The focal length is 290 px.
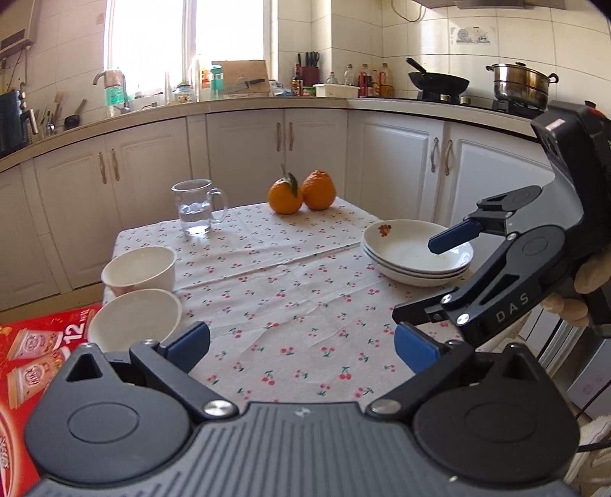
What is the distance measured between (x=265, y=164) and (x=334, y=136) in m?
0.41

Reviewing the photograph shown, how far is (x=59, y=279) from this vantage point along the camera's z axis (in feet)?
3.33

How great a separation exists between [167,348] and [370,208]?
145.3 cm

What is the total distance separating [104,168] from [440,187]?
140.3cm

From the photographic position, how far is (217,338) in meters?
0.30

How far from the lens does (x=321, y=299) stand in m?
0.37

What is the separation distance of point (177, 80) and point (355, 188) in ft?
4.12

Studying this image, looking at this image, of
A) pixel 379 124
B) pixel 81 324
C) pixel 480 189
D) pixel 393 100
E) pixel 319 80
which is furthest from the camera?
pixel 319 80

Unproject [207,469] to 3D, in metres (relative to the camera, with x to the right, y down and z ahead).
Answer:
(-0.016, 0.037, 0.037)

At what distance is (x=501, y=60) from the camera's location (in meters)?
0.89

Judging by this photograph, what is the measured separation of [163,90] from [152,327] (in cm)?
157.4

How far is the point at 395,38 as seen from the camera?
1401 mm

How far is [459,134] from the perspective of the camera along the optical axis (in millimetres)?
869

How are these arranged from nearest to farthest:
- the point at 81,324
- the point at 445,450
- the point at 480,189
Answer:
the point at 445,450, the point at 81,324, the point at 480,189

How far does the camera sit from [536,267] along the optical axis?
11.2 centimetres

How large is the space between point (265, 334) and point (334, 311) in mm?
91

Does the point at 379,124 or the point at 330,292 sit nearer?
the point at 330,292

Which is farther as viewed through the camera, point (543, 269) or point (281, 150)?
point (281, 150)

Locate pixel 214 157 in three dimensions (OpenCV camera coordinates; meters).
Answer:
(-0.399, -0.448, 1.186)

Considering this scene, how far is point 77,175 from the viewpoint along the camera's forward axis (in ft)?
2.93

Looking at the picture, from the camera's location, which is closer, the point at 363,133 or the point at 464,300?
the point at 464,300

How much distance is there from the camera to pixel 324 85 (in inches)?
51.11

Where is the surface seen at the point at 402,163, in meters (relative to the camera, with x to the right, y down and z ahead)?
(0.446, -0.417, 1.166)
